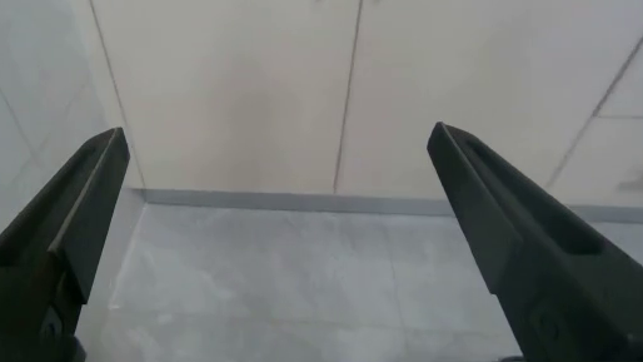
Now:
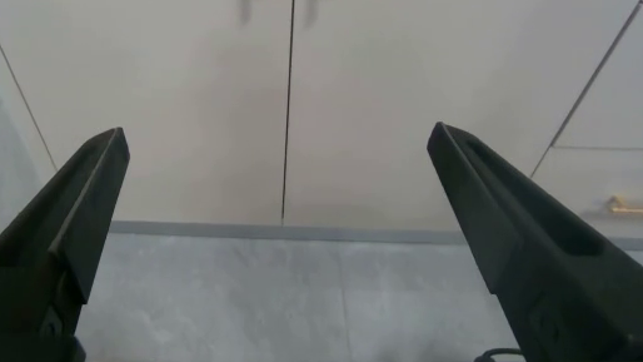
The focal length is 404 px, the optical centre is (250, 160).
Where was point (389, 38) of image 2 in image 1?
[449, 12]
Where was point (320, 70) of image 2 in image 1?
[384, 43]
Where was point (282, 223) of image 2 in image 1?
[334, 192]
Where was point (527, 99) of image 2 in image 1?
[573, 69]
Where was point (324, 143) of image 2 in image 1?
[381, 113]
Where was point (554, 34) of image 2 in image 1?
[602, 7]
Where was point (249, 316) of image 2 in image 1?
[303, 279]
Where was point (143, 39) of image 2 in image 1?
[226, 14]
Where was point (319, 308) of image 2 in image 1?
[369, 273]
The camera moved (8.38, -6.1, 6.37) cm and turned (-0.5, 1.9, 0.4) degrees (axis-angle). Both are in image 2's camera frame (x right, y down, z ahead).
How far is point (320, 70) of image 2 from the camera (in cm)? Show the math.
Same point in image 1: (384, 43)
Lens distortion: small
Without the rotation = (384, 43) rotated by (0.5, -1.9, -0.4) degrees = (369, 40)
Shift in x = 369 - 320 = 49 px
Pixels from centre = 369 - 250 = 119 px
Depth = (focal length * move right - pixels from centre * move ahead) / shift = (404 * 8.38 - 119 * 6.37) / 49 = (3385.52 - 758.03) / 49 = 2627.49 / 49 = 53.6 cm
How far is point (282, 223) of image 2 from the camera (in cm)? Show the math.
Same point in image 1: (334, 192)
Lens distortion: small
Without the rotation = (334, 192) rotated by (0.5, -1.9, -0.4) degrees = (320, 188)
Shift in x = 320 - 282 = 38 px
Pixels from centre = 320 - 250 = 70 px
Depth = (focal length * move right - pixels from centre * move ahead) / shift = (404 * 8.38 - 70 * 6.37) / 38 = (3385.52 - 445.9) / 38 = 2939.62 / 38 = 77.4 cm
